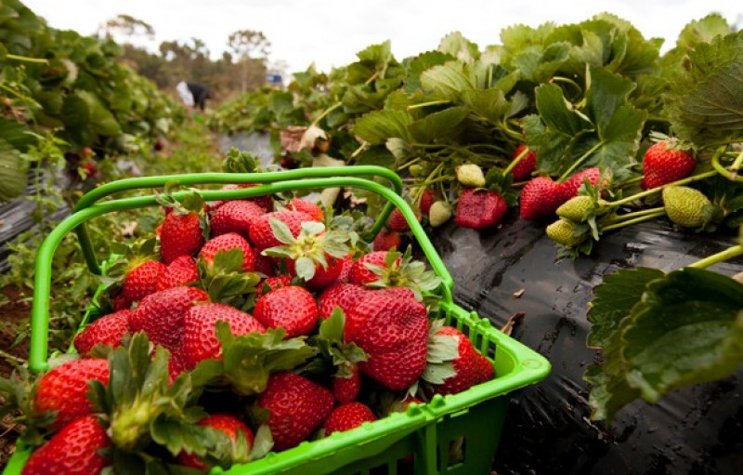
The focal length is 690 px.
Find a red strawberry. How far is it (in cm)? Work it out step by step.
Location: (389, 336)
Edges: (376, 290), (404, 389)
Size in the image = √((404 − 376)² + (389 − 290)²) = 103 px
Physical size ≈ 4.0 cm
Depth = focal length × physical size ÷ size in the image = 690 × 4.0 ÷ 103 = 26.8 cm
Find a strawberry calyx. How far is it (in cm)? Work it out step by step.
Location: (308, 246)
Edges: (264, 249), (350, 249)
Size in the image = 350 − 264 = 86 px
Physical size ≈ 3.7 cm
Depth = focal length × physical size ÷ size in the image = 690 × 3.7 ÷ 86 = 29.7 cm
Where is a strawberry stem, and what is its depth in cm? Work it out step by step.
Location: (662, 187)
Edges: (611, 204), (716, 171)
Size in the image = √((716 − 611)² + (204 − 171)²) = 110 px
Physical size ≈ 5.2 cm
Depth = focal length × physical size ÷ size in the image = 690 × 5.2 ÷ 110 = 32.6 cm
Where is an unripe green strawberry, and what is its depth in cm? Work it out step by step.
Location: (687, 206)
Edges: (663, 193), (711, 218)
Size in the image = √((711 − 663)² + (218 − 193)²) = 54 px
Physical size ≈ 2.4 cm
Depth = focal length × physical size ÷ size in the image = 690 × 2.4 ÷ 54 = 30.7 cm
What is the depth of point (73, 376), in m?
0.243
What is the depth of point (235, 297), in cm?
28.8
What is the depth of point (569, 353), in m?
0.315
